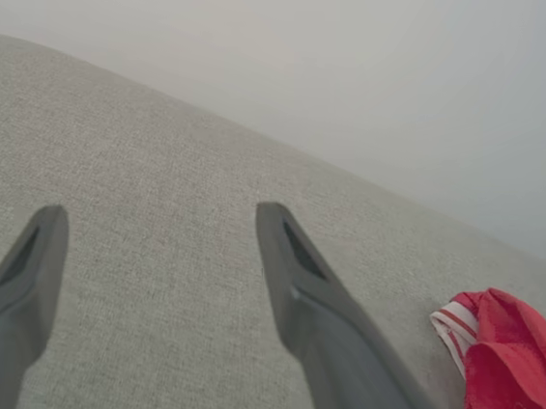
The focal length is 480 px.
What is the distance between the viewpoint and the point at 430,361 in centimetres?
32.0

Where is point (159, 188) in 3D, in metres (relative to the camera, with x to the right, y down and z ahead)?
(-0.077, -0.011, 0.327)

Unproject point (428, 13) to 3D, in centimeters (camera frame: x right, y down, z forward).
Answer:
(19.5, -24.2, 62.0)

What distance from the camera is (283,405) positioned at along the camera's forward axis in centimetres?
25.2

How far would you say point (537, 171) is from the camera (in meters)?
0.768

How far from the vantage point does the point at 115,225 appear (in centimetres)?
28.1

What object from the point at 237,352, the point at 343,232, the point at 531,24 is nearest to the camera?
the point at 237,352

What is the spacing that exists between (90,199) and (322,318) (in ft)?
0.797

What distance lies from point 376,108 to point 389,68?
61 mm

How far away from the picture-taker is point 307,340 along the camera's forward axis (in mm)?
78

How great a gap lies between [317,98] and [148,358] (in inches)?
20.49

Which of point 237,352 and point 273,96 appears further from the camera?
point 273,96

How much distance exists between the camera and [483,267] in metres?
0.438

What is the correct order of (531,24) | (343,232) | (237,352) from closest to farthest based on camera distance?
(237,352) → (343,232) → (531,24)

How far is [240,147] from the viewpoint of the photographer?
42.8cm

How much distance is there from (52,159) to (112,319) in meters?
0.128

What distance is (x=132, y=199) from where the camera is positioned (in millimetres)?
305

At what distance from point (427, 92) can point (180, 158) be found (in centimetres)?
43.9

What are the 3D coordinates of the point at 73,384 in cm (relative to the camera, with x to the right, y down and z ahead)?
(-8.7, 8.0, 20.9)

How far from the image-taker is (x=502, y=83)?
0.682 metres

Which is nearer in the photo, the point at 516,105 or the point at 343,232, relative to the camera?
the point at 343,232

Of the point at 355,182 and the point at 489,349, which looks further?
the point at 355,182

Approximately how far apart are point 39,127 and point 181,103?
0.161 meters
